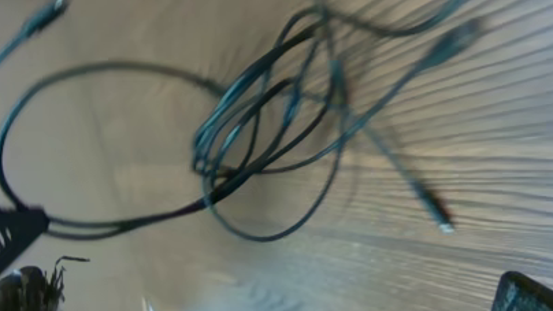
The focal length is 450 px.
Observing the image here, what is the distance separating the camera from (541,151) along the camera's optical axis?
250 mm

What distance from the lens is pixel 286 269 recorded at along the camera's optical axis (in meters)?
0.502

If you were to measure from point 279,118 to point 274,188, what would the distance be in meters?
0.083

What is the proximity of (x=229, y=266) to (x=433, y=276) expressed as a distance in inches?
13.37

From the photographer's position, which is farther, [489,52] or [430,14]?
[430,14]

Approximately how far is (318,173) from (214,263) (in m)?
0.313

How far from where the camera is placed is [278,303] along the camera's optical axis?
0.537 metres

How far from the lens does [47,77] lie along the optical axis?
91.4 centimetres

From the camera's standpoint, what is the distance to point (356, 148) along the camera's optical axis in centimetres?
36.4

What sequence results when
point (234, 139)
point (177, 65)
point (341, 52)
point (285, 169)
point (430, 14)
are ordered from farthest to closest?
1. point (177, 65)
2. point (234, 139)
3. point (285, 169)
4. point (341, 52)
5. point (430, 14)

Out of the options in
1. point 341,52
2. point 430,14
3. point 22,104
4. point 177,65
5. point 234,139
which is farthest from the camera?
point 22,104

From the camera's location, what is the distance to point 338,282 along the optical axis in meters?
0.432

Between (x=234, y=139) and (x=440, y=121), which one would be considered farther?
(x=234, y=139)

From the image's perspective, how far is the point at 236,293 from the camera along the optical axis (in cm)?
62.6

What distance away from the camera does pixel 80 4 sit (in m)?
0.850

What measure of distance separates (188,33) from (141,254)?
58.0cm

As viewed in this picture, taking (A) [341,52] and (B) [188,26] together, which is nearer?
(A) [341,52]

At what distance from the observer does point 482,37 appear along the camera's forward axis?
0.840 ft

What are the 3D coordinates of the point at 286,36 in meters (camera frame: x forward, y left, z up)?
(0.392, -0.009, 0.107)

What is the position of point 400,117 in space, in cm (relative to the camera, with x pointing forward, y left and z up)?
(32.0, -9.0, 2.8)

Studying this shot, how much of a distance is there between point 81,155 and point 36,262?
0.227 meters

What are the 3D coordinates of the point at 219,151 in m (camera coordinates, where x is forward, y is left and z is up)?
(0.546, 0.069, 0.006)

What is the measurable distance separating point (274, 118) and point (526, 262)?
0.821ft
